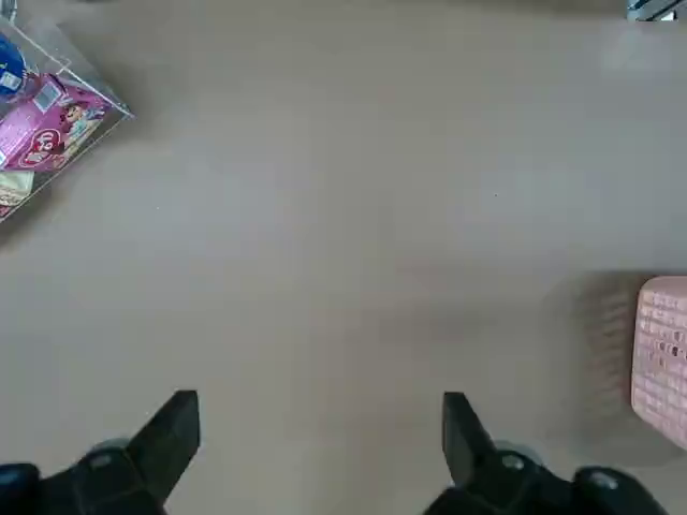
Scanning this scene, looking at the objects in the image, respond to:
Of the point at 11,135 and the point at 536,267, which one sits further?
the point at 536,267

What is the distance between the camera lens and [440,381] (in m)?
0.653

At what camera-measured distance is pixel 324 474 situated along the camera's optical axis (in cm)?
65.8

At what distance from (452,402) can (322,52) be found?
58.8 cm

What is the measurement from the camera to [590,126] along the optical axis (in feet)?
2.058

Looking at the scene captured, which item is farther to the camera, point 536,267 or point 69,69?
point 536,267

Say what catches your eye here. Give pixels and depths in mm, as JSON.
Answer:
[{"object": "pink basket", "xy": [664, 357], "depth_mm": 597}]

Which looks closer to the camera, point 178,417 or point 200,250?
point 178,417

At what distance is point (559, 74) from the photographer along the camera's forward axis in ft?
2.029

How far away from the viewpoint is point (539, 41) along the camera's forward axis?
613 millimetres

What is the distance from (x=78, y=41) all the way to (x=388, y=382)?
67.2 centimetres

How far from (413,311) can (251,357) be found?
0.258m

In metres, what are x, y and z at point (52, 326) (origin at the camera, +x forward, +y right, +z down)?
(0.618, -0.439, 0.095)

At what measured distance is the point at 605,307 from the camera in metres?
0.655

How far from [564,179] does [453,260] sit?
0.687ft

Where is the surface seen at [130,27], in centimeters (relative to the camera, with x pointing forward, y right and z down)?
(58.6, -30.5, -33.6)

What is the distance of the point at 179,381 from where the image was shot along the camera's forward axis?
63.4 cm

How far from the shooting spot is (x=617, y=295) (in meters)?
0.654
